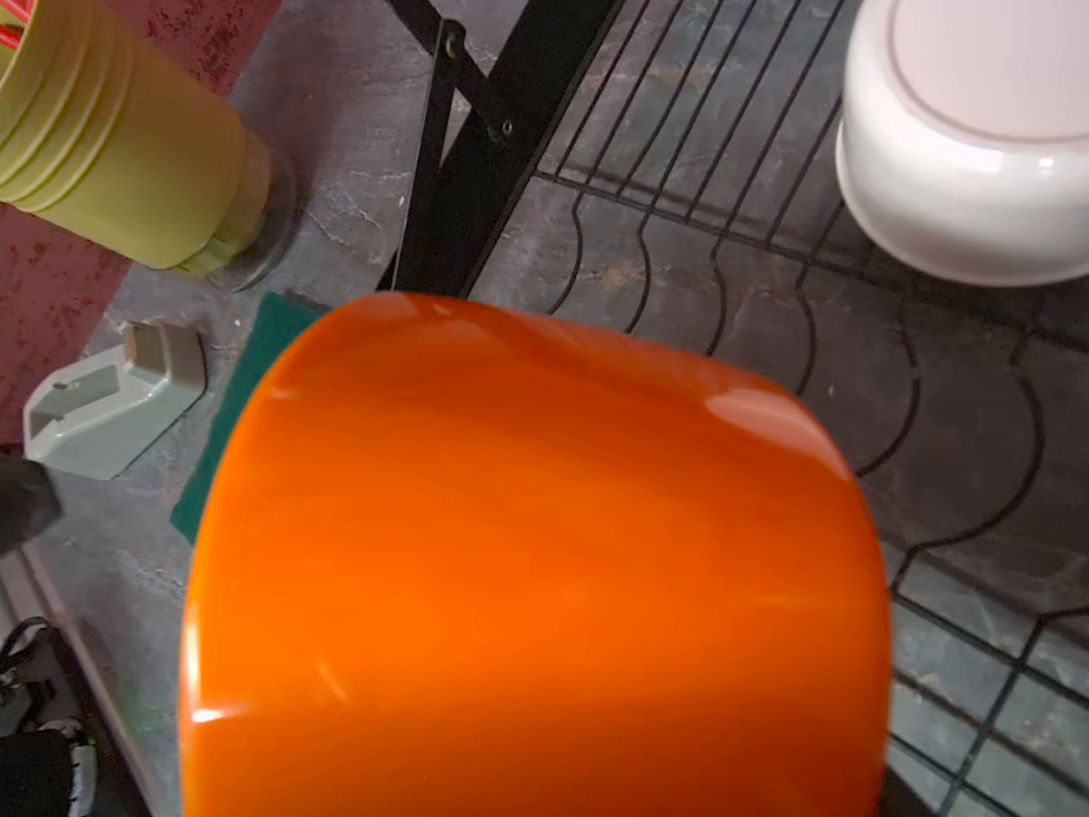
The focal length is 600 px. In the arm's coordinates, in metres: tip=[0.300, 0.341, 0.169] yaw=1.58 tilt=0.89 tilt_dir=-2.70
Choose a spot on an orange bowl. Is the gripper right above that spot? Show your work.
Orange bowl: pixel (537, 623)
Where the gripper would land: (542, 756)
Gap right in the image ≈ 0.018 m
Gap up in the image ≈ 0.019 m
Image right, in the arm's axes = (cos(yaw), sin(yaw)) = (cos(1.58), sin(1.58)) = (-0.009, 1.000)
Image up, in the arm's axes = (-sin(yaw), cos(yaw)) = (-1.000, -0.009)
Move = gap right × image right + gap up × image up = 0.018 × (-0.009, 1.000) + 0.019 × (-1.000, -0.009) = (-0.019, 0.018) m
New position = tip + move = (0.300, 0.341) + (-0.019, 0.018) = (0.281, 0.359) m
Length of the move = √((-0.019)² + 0.018²) = 0.026 m
Lined up (within 0.02 m)? 0.026 ≥ 0.02, so no
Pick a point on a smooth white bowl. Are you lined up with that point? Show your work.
Smooth white bowl: pixel (1079, 45)
Where the gripper would land: (542, 756)
Gap right in the image ≈ 0.117 m
Gap up in the image ≈ 0.150 m
Image right, in the arm's axes = (cos(yaw), sin(yaw)) = (cos(1.58), sin(1.58)) = (-0.009, 1.000)
Image up, in the arm's axes = (-sin(yaw), cos(yaw)) = (-1.000, -0.009)
Move = gap right × image right + gap up × image up = 0.117 × (-0.009, 1.000) + 0.150 × (-1.000, -0.009) = (-0.151, 0.116) m
New position = tip + move = (0.300, 0.341) + (-0.151, 0.116) = (0.149, 0.457) m
Length of the move = √((-0.151)² + 0.116²) = 0.190 m
Lined up (within 0.02 m)? 0.190 ≥ 0.02, so no
